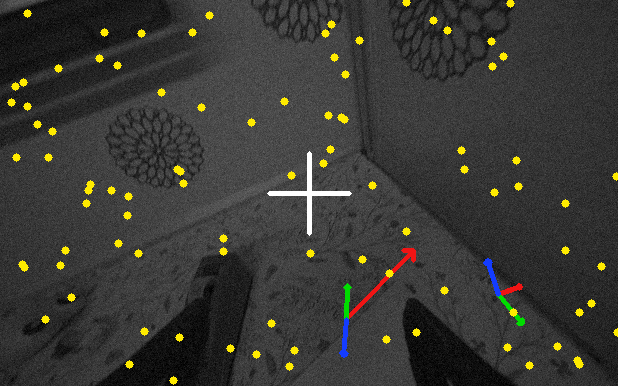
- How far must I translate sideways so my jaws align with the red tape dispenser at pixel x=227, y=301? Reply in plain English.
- Compared with the fingertips, the red tape dispenser at pixel x=227, y=301 sits off to the side by 10.4 centimeters to the left.
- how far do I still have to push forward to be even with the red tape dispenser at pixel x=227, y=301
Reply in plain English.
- The approach-axis offset between the TCP and the red tape dispenser at pixel x=227, y=301 is 13.3 centimeters.
